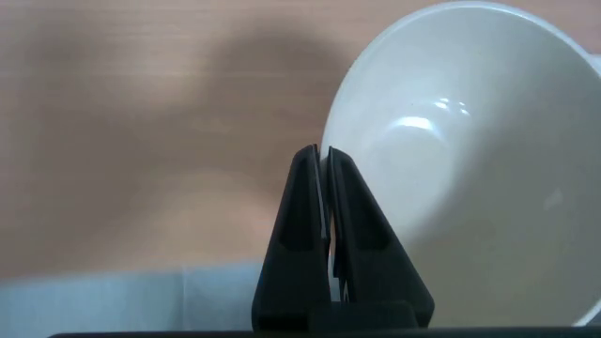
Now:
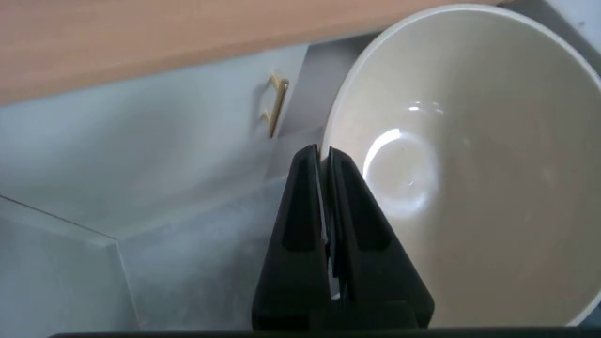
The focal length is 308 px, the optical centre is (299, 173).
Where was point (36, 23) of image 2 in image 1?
[170, 185]
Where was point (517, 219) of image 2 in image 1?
out of view
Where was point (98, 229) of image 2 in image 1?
hidden
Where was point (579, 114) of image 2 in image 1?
out of view
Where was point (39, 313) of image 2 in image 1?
out of view
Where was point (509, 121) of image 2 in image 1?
out of view
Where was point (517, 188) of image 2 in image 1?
out of view
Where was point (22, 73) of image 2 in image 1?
[144, 246]
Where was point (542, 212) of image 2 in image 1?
out of view
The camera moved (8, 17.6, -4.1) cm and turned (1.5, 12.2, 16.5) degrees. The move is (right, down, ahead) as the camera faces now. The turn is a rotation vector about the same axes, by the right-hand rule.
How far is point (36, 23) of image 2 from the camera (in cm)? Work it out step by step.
In image 1: (170, 185)
Lens distortion: small
Corrected for the turn = (170, 185) rotated by (-1.5, -12.2, -16.5) degrees = (96, 246)
Parallax in y = 246 - 23 = 223 px
Pixels from centre = 246 - 173 = 73 px
Depth = (focal length * move down - pixels from centre * move ahead) / parallax = (308 * 17.6 - 73 * (-4.1)) / 223 = (5420.8 - (-299.3)) / 223 = 5720.1 / 223 = 25.7 cm
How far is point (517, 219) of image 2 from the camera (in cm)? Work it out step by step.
In image 1: out of view, so can't triangulate
Depth by eye: about 15.7 cm
